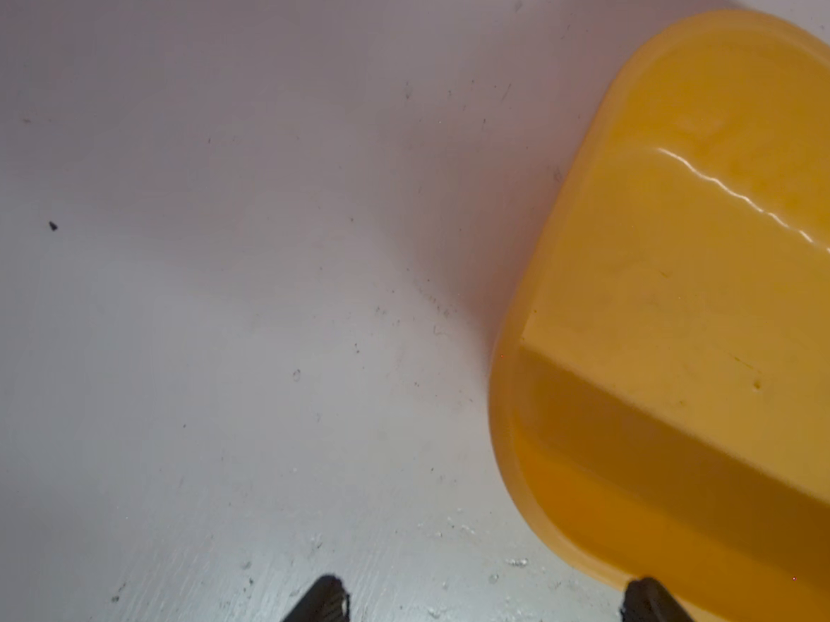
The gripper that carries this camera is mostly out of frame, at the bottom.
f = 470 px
I need to line up with the shallow yellow-orange plastic tray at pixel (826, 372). How far sideways? (Unit: centimetres) Format: JSON Count right as positive.
Answer:
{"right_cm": 15.8}
Say the depth of the shallow yellow-orange plastic tray. (Unit: centimetres) Format: JSON
Answer:
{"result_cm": 21.7}
